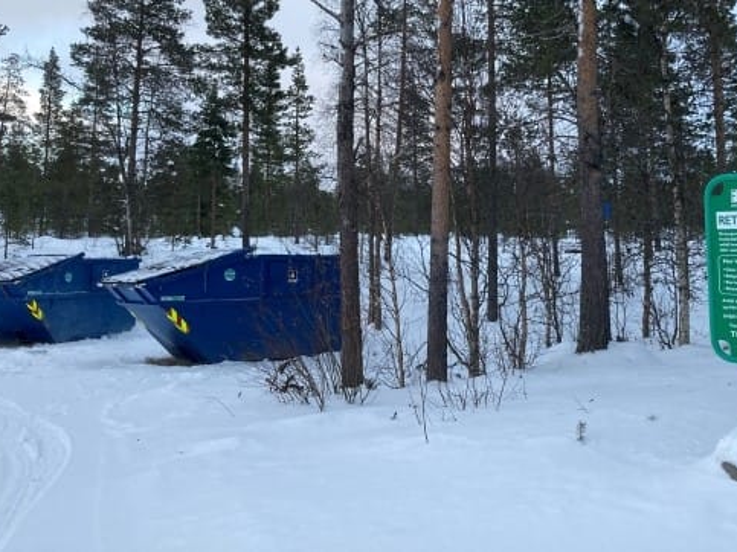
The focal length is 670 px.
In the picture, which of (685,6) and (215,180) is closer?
(685,6)

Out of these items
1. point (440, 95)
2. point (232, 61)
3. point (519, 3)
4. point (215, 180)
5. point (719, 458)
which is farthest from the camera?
point (215, 180)

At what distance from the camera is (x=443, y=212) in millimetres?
8102

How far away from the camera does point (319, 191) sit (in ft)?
77.0

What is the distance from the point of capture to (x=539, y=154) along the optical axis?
1278 centimetres

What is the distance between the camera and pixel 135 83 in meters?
23.4

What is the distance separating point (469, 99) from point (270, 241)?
913 inches

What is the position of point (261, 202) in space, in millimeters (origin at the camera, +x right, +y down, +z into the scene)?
(-6282, -4351, 39562)

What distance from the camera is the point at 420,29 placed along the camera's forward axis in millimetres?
12453

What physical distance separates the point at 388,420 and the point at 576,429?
172 centimetres

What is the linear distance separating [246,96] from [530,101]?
1187 cm

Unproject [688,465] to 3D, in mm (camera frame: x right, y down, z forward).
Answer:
(2031, 1204, 4266)

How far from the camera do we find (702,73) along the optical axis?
13563 mm

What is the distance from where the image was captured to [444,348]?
27.5ft

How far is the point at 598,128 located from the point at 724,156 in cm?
767

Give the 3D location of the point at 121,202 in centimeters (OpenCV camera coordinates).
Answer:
(-1288, -386, 3506)

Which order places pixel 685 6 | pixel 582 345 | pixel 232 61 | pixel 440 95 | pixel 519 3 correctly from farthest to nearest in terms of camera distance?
pixel 232 61, pixel 519 3, pixel 685 6, pixel 582 345, pixel 440 95

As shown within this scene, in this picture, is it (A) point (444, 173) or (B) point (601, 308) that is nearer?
(A) point (444, 173)

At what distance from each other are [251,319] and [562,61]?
304 inches

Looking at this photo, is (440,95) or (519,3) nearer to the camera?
(440,95)

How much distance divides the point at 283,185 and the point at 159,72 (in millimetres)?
15855

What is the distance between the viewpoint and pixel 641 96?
1319 centimetres

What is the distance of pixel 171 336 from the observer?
11359 millimetres
